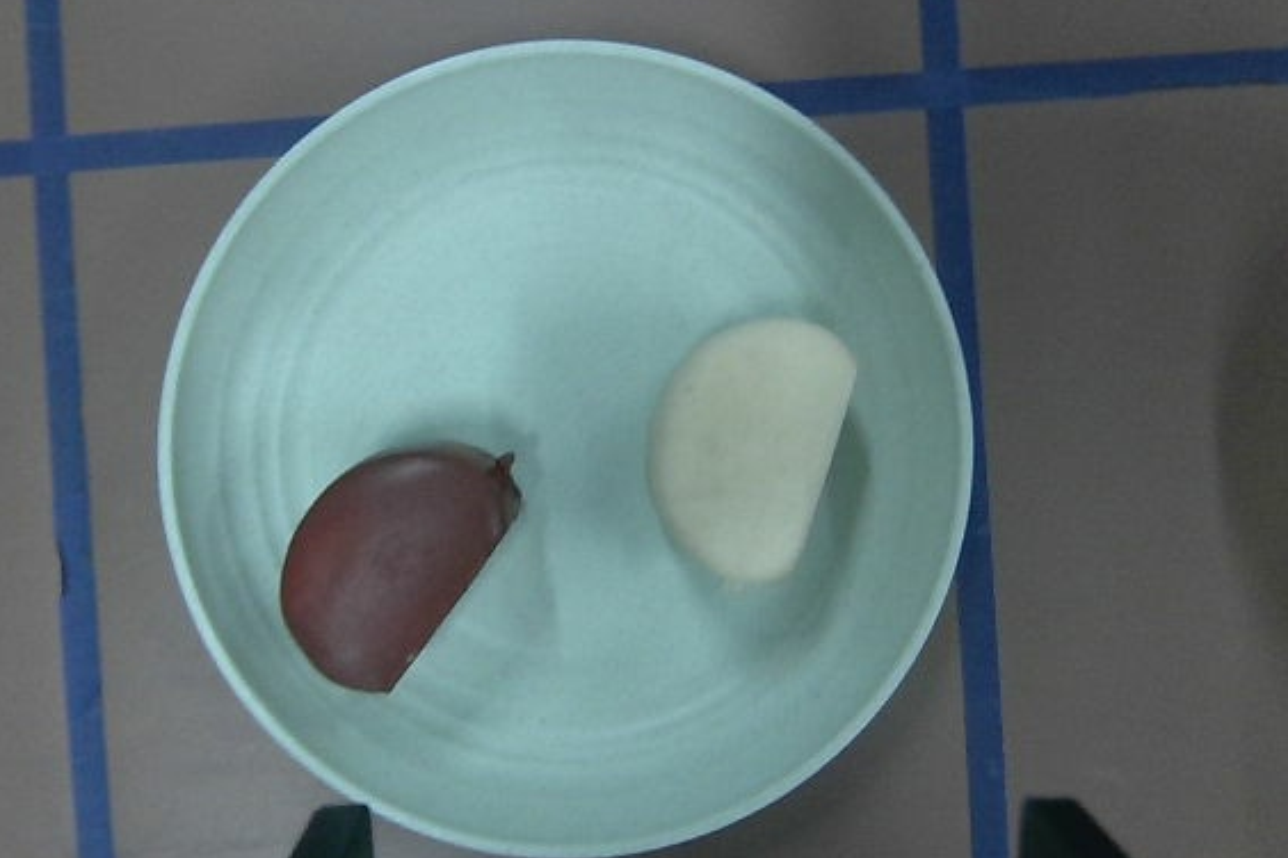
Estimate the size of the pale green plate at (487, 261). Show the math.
Physical span: about 19.6 cm
Edges: (565, 42), (565, 856)
Span in the image = 856 - 42 = 814 px
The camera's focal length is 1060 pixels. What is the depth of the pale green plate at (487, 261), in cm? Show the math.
Depth = focal length * physical span / span in the image = 1060 * 19.6 / 814 = 25.5 cm
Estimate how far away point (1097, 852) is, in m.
0.128
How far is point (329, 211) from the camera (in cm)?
26.3
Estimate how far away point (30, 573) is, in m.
0.279
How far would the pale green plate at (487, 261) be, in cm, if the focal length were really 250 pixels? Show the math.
Depth = focal length * physical span / span in the image = 250 * 19.6 / 814 = 6.0 cm
